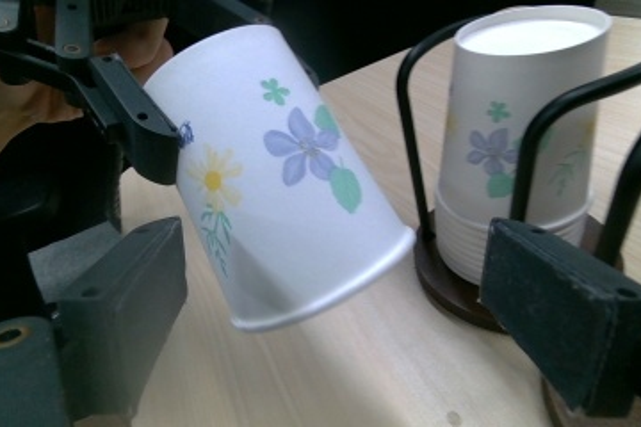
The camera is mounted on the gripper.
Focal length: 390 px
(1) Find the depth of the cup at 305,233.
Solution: 4 in
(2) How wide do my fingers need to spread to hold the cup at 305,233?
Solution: 2 in
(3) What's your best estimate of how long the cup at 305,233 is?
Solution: 3 in
